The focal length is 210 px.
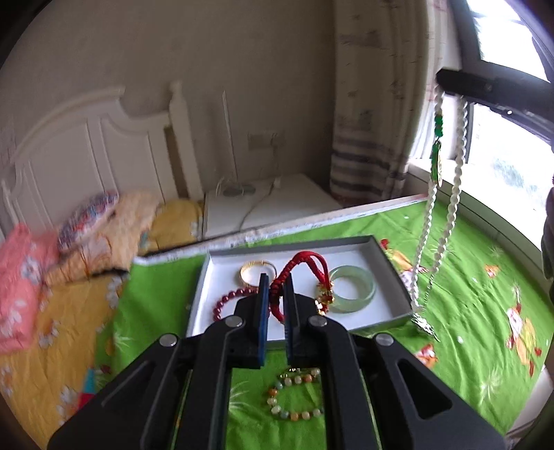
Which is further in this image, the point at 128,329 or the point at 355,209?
the point at 355,209

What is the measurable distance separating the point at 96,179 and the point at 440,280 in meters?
1.331

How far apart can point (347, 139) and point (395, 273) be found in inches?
26.07

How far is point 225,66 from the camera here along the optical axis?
29.23 inches

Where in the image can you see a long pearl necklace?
(450,207)

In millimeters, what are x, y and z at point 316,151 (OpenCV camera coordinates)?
(215, -412, 1082)

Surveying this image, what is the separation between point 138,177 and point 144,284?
76.6cm

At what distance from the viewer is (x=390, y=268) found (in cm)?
29.2

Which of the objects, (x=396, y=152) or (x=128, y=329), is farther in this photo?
(x=396, y=152)

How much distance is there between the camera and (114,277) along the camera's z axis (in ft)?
1.862

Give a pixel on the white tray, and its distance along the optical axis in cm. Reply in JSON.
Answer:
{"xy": [381, 252], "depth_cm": 32.2}

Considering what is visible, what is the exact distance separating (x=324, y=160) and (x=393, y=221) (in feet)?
2.540

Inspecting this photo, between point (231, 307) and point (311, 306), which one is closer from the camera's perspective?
point (311, 306)

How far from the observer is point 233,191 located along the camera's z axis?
0.954m

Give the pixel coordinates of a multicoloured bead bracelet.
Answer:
(294, 397)

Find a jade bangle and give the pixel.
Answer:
(353, 289)

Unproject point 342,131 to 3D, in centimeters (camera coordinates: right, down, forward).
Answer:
(26.9, -39.2, 78.0)

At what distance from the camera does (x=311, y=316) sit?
81 millimetres

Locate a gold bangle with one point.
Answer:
(258, 268)

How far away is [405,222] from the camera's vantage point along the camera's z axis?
0.430m

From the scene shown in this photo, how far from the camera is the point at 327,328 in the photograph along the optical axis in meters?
0.074

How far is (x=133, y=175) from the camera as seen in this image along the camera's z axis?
0.841m

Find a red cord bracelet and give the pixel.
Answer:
(305, 266)
